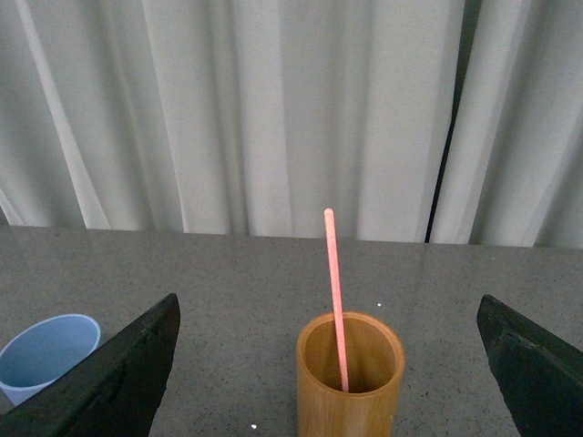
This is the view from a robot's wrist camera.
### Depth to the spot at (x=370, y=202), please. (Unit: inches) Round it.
Around 24 in.

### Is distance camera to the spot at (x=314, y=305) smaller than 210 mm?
No

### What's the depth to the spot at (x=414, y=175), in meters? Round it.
Around 0.57 m.

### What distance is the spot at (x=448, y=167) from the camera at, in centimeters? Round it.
The depth is 59 cm.

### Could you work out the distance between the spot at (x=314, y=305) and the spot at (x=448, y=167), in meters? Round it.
Around 0.31 m, point to point.

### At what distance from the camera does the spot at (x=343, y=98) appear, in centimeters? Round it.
54 cm or so.

